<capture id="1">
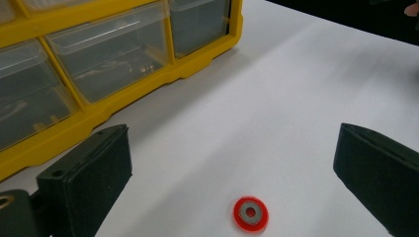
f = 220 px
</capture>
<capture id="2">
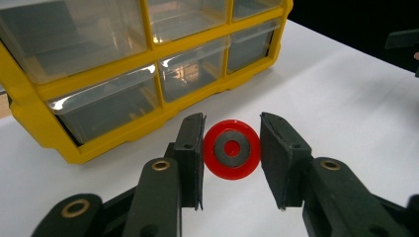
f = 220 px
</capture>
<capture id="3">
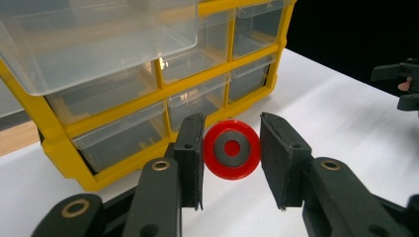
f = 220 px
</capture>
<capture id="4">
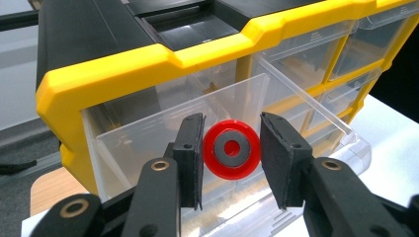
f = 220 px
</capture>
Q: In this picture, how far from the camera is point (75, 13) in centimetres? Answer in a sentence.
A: Point (75, 13) sits about 16.6cm away.
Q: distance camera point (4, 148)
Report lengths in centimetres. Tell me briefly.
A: Around 131.1cm.
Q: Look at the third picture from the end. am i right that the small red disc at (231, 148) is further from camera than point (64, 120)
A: No.
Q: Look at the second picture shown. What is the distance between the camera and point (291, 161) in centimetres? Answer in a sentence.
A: I'd say 7.2cm.
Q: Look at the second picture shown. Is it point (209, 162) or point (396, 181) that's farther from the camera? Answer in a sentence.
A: Point (396, 181), it's more distant.
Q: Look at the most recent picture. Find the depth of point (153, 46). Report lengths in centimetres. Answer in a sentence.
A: I'd say 12.4cm.
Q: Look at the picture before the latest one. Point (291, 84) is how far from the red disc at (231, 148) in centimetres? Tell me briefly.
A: Roughly 47.3cm in a straight line.
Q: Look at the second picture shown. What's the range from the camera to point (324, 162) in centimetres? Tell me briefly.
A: Close to 6.9cm.
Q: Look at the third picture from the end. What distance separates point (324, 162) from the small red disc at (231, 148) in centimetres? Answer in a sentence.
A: They're about 3.6cm apart.
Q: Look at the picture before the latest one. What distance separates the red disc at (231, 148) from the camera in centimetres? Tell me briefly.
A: Around 9.2cm.
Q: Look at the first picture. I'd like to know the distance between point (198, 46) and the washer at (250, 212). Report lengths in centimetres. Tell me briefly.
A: Looks like 23.0cm.
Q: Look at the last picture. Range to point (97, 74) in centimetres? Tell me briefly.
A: Close to 10.8cm.
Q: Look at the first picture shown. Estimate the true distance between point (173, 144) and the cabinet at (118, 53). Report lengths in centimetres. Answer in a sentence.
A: That's roughly 11.1cm.
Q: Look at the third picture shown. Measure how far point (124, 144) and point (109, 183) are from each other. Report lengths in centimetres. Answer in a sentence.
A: That's roughly 5.8cm.
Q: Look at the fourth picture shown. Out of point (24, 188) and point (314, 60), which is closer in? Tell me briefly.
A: Point (314, 60), I think.
